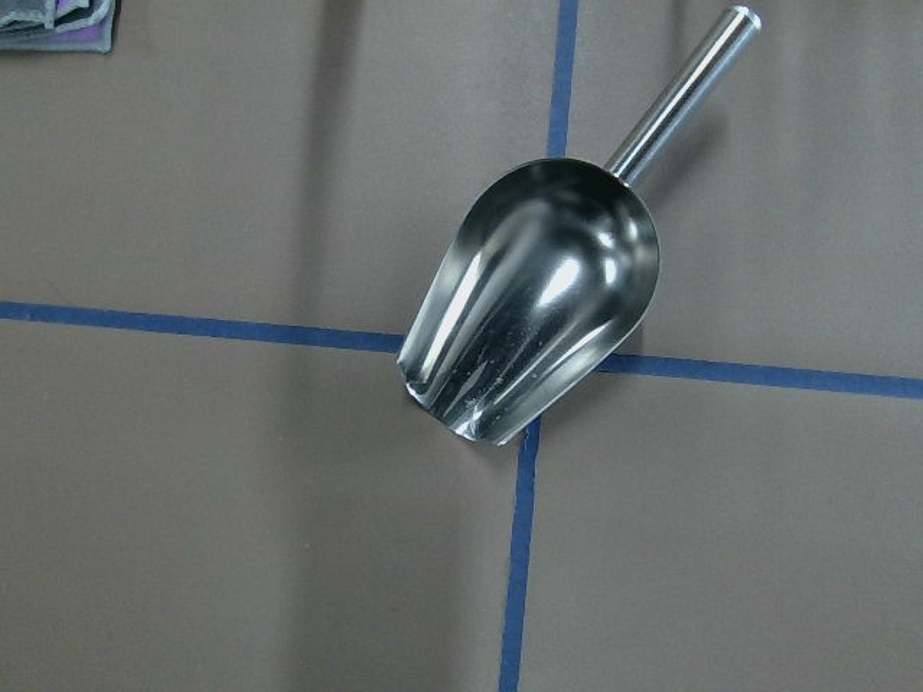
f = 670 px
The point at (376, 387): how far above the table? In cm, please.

0.0 centimetres.

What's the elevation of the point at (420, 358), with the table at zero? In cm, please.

1.6 centimetres.

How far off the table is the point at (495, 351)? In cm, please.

1.9 centimetres.

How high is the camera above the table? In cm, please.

35.4 centimetres.

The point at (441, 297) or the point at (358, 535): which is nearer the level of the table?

The point at (358, 535).

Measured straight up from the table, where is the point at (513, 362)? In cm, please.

2.0 centimetres.

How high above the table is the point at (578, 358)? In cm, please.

2.9 centimetres.

